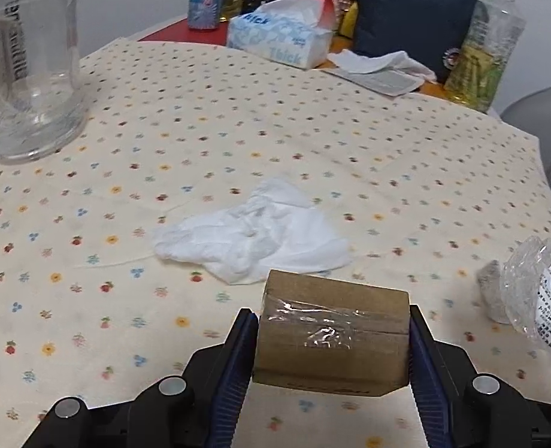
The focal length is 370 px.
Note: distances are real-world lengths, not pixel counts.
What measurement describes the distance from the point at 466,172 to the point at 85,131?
40.1 centimetres

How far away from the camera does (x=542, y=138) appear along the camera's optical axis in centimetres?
50.4

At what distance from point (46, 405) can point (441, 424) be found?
180 mm

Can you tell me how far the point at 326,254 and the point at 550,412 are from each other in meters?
0.174

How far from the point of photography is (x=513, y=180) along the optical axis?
37.1cm

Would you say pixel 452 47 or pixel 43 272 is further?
pixel 452 47

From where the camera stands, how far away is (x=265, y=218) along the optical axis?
23.3 cm

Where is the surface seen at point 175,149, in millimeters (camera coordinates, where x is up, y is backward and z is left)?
(65, -314, 90)

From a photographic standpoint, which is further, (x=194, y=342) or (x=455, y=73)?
(x=455, y=73)

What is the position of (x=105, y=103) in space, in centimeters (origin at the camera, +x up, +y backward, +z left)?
(13.2, -36.6, 19.4)

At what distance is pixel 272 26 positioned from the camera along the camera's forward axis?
48.1cm

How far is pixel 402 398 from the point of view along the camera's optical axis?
174mm

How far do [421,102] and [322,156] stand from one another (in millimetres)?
240

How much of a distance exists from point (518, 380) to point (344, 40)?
0.683 meters

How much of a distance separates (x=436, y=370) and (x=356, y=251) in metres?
0.172

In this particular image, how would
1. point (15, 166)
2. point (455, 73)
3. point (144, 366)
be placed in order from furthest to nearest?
point (455, 73) → point (15, 166) → point (144, 366)

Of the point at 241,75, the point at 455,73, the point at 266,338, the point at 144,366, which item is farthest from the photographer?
the point at 455,73

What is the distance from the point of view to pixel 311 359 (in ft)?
0.322

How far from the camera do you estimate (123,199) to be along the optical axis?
0.849 ft

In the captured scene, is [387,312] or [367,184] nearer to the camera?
[387,312]

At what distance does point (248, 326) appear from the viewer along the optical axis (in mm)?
109

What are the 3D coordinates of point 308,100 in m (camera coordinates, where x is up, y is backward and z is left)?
(0.148, -0.424, -0.037)

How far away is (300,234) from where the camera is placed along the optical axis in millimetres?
239
